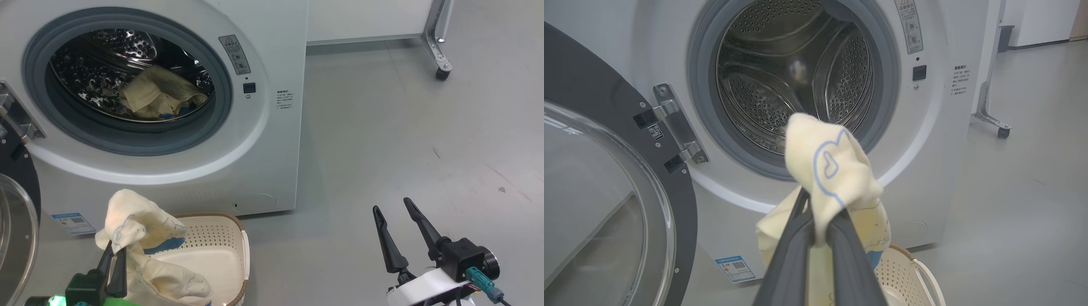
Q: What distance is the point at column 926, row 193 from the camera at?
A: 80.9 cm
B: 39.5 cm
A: B
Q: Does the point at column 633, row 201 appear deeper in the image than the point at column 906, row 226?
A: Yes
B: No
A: B
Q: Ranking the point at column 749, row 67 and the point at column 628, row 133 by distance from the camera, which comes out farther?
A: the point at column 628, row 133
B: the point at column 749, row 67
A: B
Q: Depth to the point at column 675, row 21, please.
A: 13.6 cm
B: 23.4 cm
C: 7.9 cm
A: B
